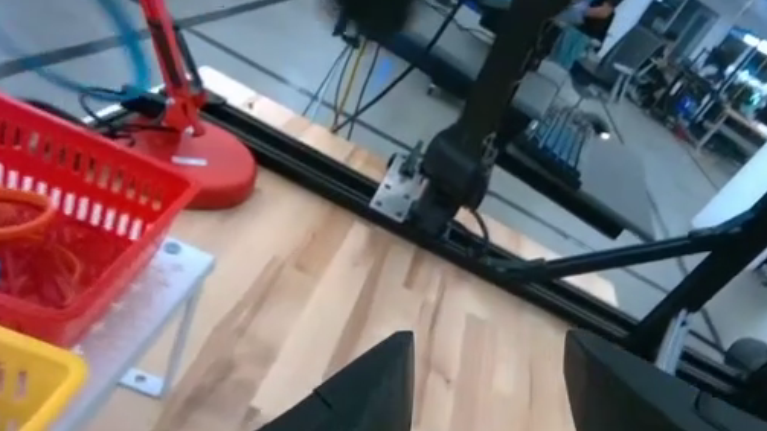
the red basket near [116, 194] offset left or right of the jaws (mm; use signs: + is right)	-188
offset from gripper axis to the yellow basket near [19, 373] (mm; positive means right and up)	(-157, -37)
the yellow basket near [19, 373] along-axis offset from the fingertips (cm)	5
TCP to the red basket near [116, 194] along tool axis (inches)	6
